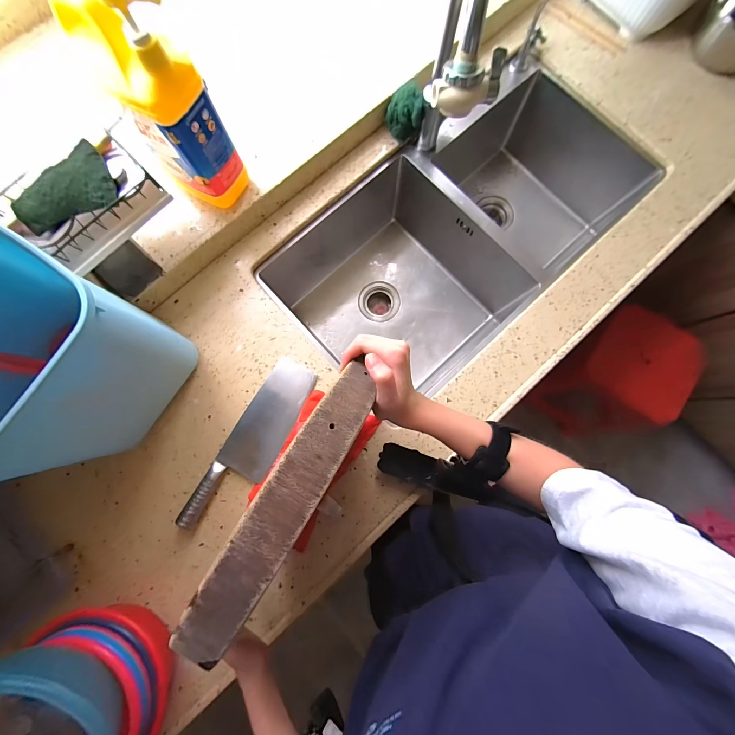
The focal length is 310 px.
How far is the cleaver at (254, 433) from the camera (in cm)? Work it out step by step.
Edges: (294, 360), (187, 529)
True size ≈ 35.3 cm
Size in the image = √((294 - 187)² + (529 - 360)²) = 200 px
Depth = focal length × true size / size in the image = 310 × 35.3 / 200 = 54.7 cm
